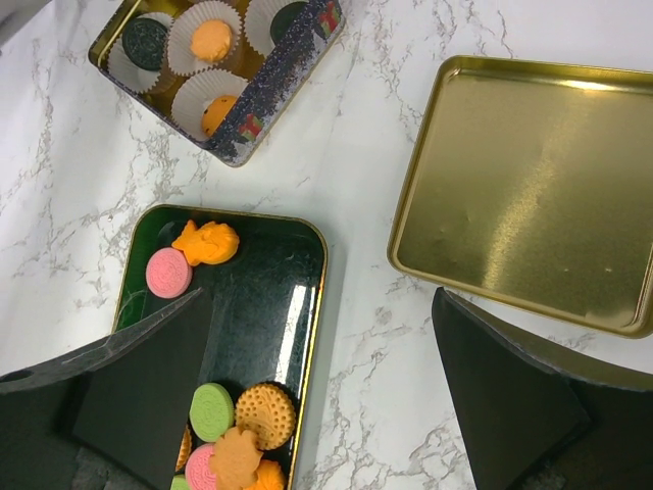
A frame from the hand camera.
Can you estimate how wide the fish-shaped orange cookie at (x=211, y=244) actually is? About 0.033 metres
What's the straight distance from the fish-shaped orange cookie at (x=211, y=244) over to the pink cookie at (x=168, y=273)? About 0.054 metres
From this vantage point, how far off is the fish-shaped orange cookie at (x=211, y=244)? About 0.329 metres
